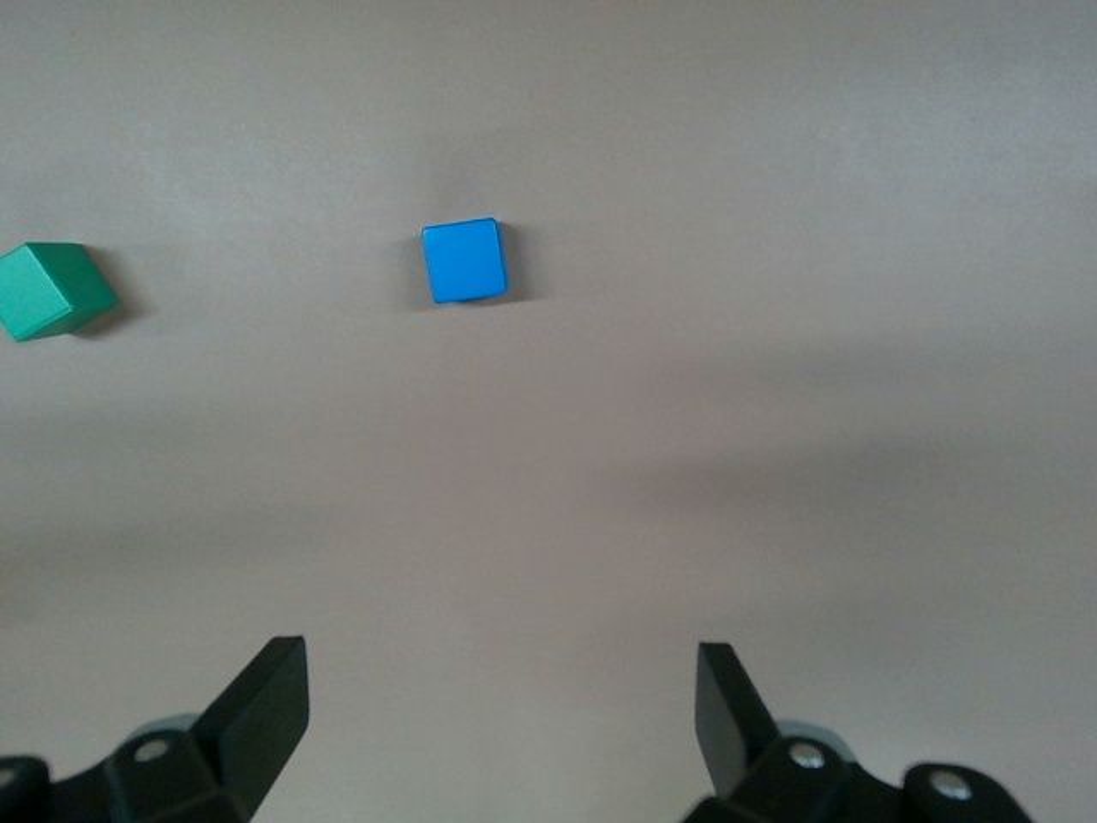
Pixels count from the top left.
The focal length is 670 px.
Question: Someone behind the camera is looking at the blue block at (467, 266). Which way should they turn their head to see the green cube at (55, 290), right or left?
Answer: left

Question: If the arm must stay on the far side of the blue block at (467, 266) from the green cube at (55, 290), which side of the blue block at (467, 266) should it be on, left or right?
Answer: right

